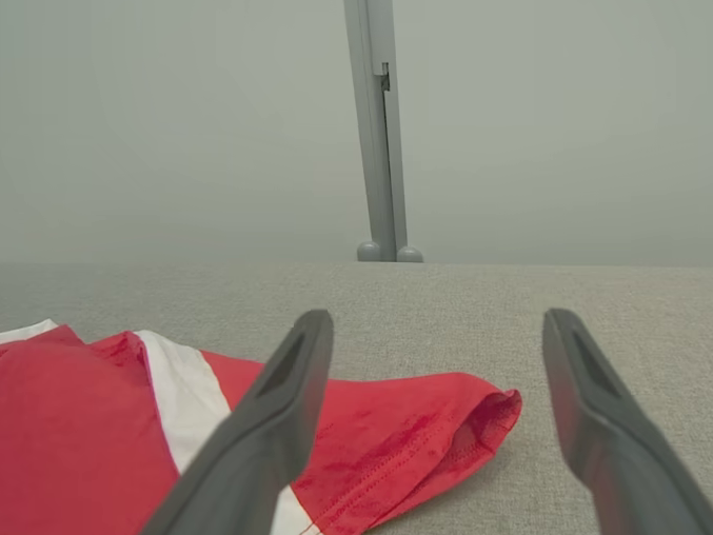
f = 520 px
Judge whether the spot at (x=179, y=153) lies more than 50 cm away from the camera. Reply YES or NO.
YES
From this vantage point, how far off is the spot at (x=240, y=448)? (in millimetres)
75 mm
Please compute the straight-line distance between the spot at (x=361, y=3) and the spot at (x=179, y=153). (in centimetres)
35.7 cm
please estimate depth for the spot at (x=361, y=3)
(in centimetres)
66.2 cm
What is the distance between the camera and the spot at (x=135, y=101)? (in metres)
0.808 m
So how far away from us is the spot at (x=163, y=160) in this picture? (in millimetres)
845 mm
